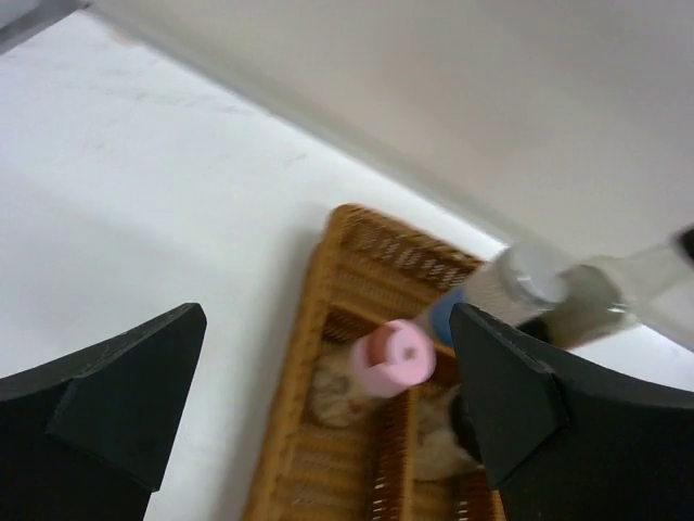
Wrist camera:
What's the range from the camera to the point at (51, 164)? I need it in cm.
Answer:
37.2 cm
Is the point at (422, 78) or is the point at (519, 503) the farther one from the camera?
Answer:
the point at (422, 78)
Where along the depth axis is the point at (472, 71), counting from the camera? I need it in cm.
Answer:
47.6 cm
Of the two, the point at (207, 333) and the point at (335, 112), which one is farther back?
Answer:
the point at (335, 112)
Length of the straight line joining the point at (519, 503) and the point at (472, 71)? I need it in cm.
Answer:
48.3 cm
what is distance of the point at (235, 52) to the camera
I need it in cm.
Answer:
52.1 cm
